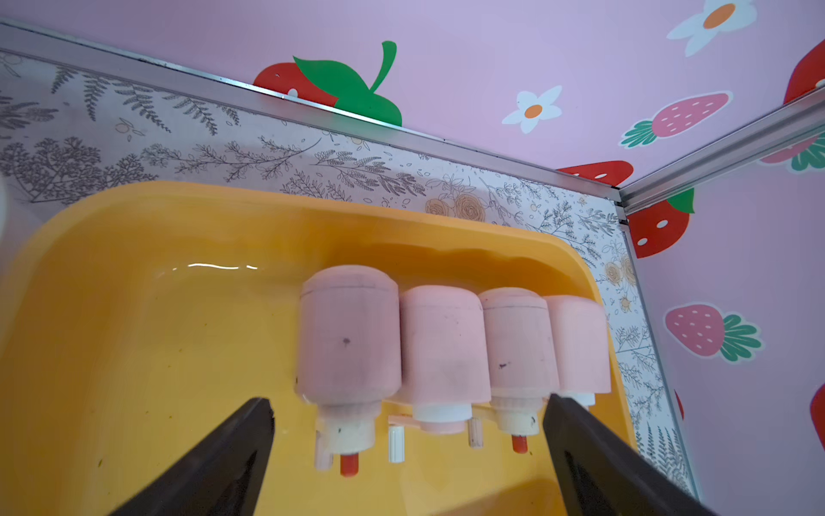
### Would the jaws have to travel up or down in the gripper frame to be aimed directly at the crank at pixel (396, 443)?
down

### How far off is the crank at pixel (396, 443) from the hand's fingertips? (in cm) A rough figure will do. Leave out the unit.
13

